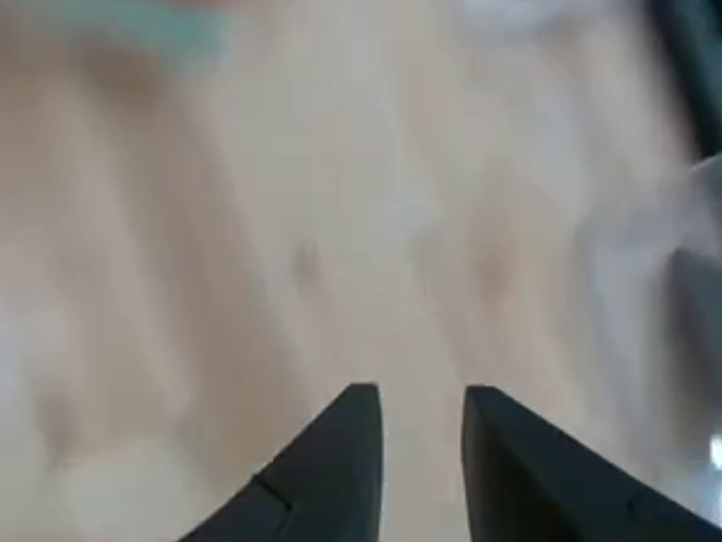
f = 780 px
**Note to self: check how much farther pixel x=411, y=178 is from the camera than pixel x=665, y=504. Tell me briefly.**
by 24.4 cm

**Tell me how far into the scene pixel x=581, y=73 sits, measured from the camera. Answer in a sentence.**
It's about 40.6 cm away.

**How far is pixel x=605, y=420 from where the picture was taken? Tell me briefly.**
Approximately 35.0 cm.

